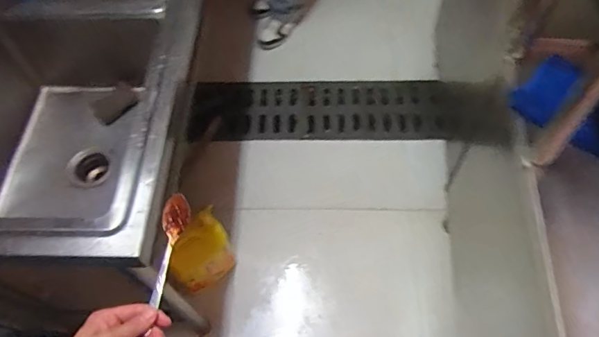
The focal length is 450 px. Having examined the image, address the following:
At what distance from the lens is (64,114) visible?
1159mm

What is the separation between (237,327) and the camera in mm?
1373

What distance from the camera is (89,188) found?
1.053 m

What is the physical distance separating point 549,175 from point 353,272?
83.5cm

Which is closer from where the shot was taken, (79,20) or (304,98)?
(79,20)

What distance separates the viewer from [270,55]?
6.173 ft

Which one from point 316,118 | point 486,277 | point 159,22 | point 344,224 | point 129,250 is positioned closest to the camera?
point 129,250

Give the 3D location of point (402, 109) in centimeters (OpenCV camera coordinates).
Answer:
(39.7, -22.6, 174.5)

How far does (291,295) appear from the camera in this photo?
142.2 cm

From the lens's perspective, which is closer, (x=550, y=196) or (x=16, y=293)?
(x=550, y=196)

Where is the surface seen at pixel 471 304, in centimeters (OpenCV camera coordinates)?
(51.7, 40.8, 136.5)

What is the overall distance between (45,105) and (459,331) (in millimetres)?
1315

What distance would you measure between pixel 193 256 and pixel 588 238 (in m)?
0.954

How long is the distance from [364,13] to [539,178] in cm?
126.7

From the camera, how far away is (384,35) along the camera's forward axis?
1797 millimetres

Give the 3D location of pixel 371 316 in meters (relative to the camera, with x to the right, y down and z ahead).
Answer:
(0.222, 0.459, 1.403)

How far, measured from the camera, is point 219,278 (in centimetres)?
143.4

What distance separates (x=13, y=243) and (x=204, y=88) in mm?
1146

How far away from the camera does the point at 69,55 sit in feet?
3.641

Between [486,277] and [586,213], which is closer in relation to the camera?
[586,213]

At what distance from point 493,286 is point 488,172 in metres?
0.347

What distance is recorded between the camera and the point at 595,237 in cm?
71.6

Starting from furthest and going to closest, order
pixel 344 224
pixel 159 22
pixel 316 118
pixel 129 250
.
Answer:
pixel 316 118, pixel 344 224, pixel 159 22, pixel 129 250
